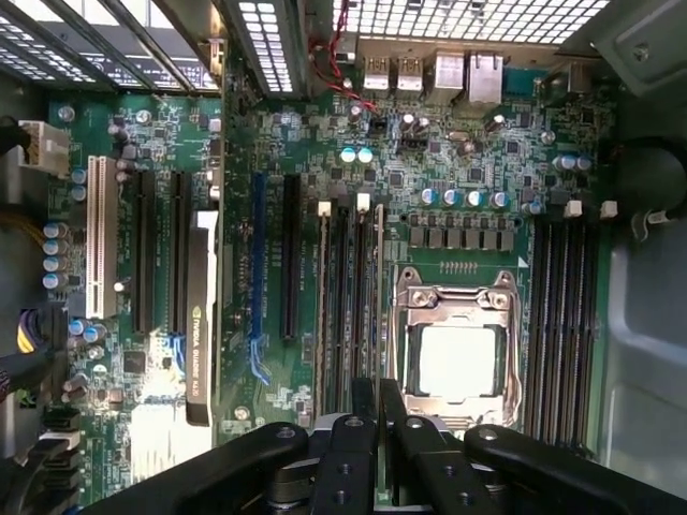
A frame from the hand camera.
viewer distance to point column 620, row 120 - 24cm
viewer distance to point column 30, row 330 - 20cm
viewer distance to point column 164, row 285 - 24cm
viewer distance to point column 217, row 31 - 16cm
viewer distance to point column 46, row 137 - 21cm
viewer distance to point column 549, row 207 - 24cm
